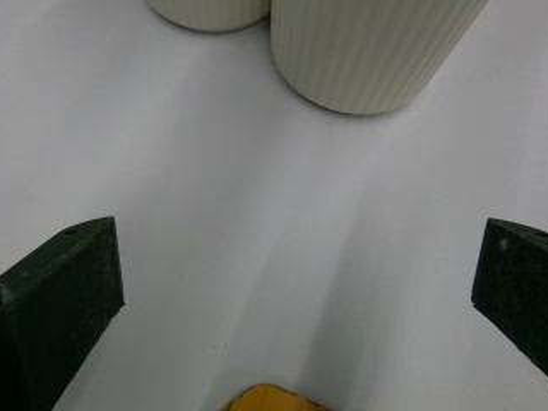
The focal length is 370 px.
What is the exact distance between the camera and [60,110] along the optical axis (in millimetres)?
178

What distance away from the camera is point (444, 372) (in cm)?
14.6

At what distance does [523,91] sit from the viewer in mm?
200

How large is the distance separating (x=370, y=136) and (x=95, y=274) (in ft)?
0.476

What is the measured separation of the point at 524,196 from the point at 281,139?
0.118 meters

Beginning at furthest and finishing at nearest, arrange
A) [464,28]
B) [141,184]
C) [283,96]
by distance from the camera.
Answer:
[283,96] → [141,184] → [464,28]

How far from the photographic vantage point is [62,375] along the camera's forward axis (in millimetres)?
65

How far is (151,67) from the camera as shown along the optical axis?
0.189m

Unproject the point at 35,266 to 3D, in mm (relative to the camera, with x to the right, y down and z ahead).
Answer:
(-42, 11, 64)

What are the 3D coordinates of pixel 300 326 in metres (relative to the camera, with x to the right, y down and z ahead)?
(0.011, 0.048, 0.149)

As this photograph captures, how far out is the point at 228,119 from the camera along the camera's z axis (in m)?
0.181

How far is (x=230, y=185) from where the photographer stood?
0.169 meters

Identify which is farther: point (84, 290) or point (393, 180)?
point (393, 180)

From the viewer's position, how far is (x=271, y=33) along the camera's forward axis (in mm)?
184

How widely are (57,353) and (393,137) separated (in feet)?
0.540

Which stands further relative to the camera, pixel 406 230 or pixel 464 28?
pixel 406 230

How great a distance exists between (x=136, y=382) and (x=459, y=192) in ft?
0.528
